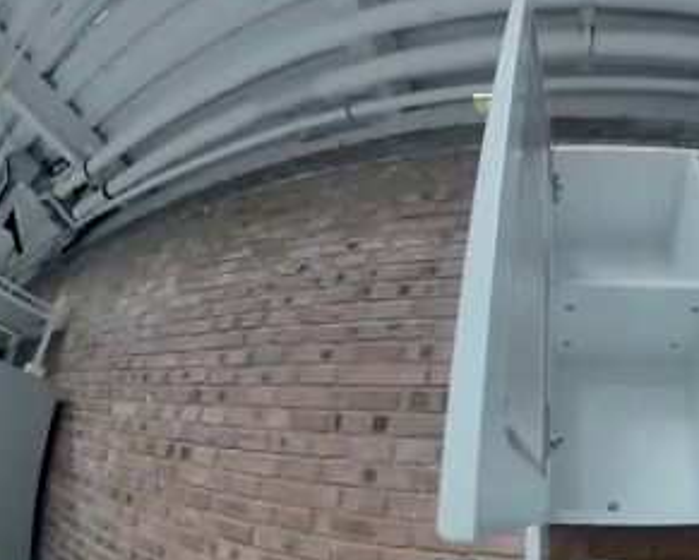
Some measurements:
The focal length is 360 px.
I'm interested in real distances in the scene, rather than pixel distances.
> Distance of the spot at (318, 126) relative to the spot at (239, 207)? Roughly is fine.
0.45 meters
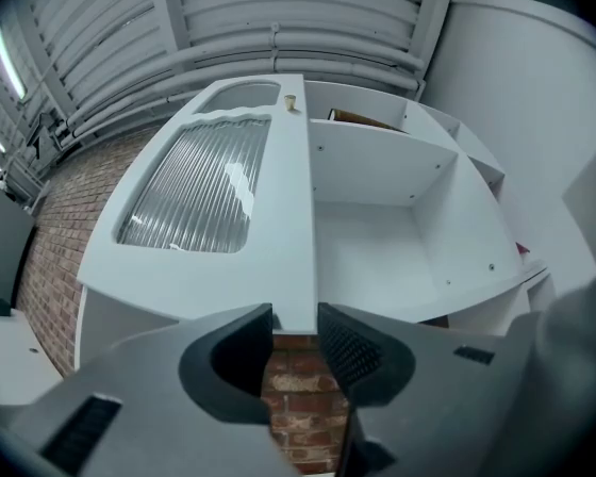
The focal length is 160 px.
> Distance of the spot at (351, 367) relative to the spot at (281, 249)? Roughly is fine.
0.09 meters
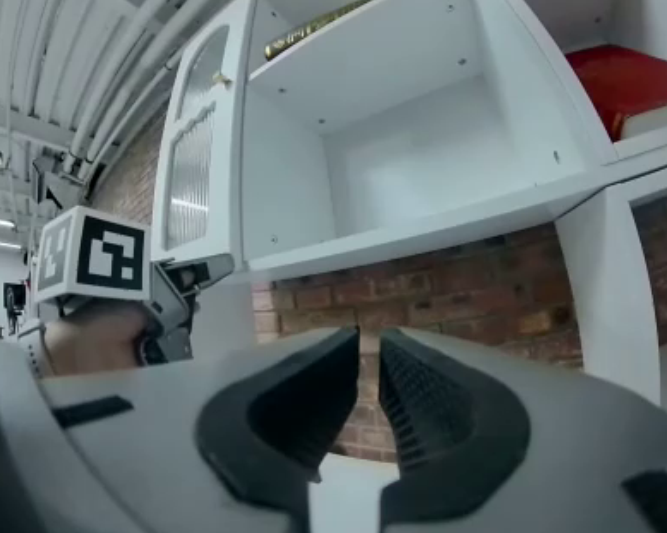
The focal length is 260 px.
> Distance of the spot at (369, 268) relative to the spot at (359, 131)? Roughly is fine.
0.31 meters
